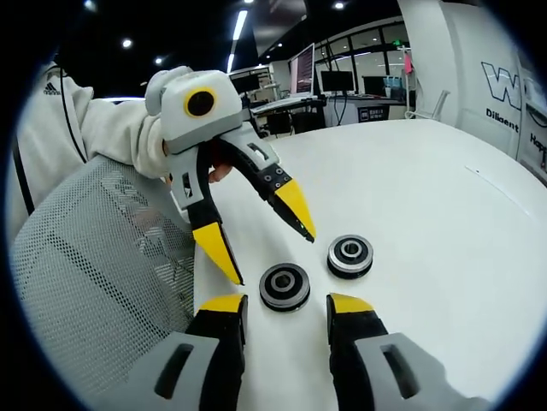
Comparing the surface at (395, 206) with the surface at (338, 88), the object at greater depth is the surface at (338, 88).
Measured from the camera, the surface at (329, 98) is 1.978m away.
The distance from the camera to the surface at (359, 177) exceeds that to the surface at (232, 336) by 0.217m.
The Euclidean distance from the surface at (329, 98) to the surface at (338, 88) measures 0.475m.
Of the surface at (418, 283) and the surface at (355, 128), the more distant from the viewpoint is the surface at (355, 128).
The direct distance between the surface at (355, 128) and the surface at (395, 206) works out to 0.451m.
